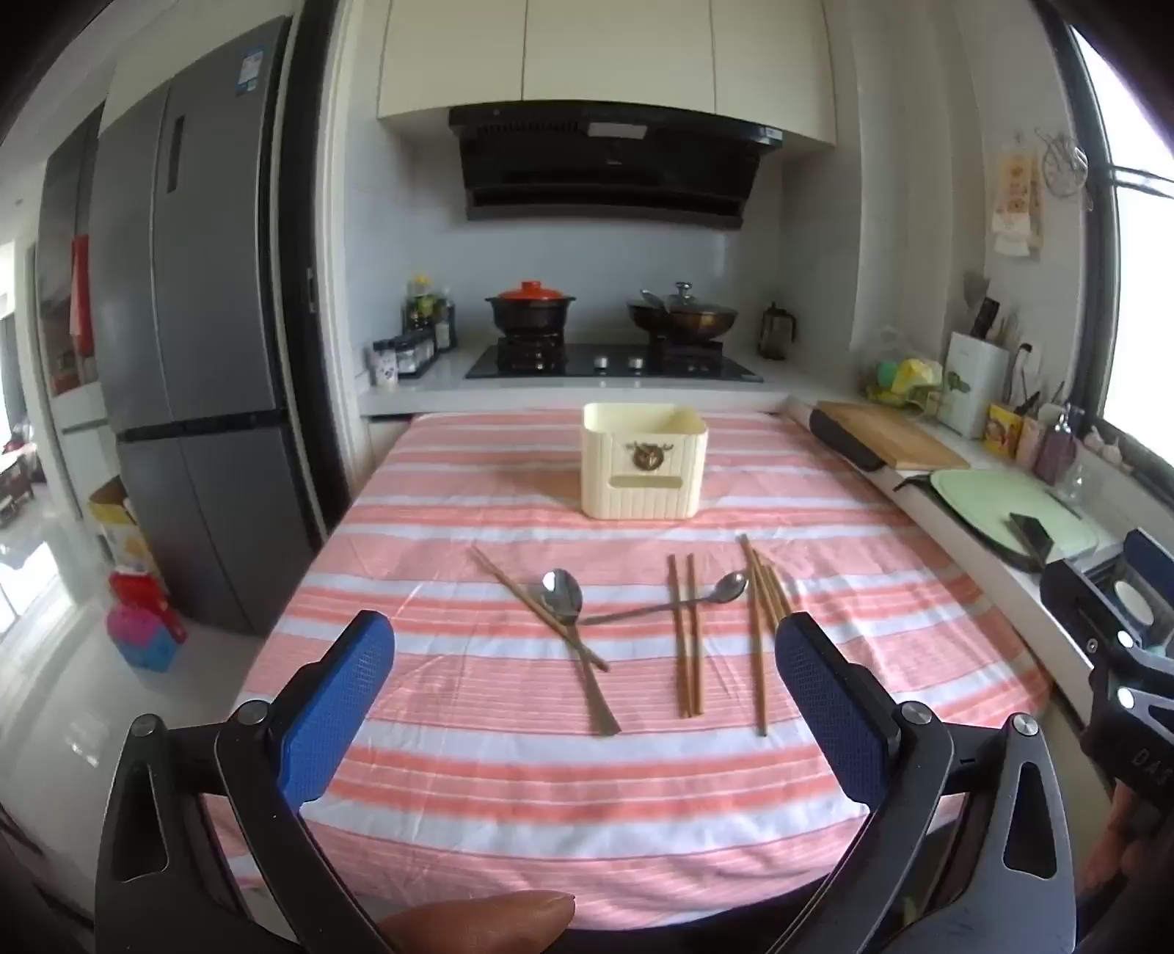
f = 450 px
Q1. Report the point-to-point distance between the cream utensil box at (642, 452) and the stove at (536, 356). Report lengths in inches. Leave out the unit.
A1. 28.2

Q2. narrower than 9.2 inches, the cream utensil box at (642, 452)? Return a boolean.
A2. true

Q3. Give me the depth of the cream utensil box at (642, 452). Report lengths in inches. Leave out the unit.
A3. 22.2

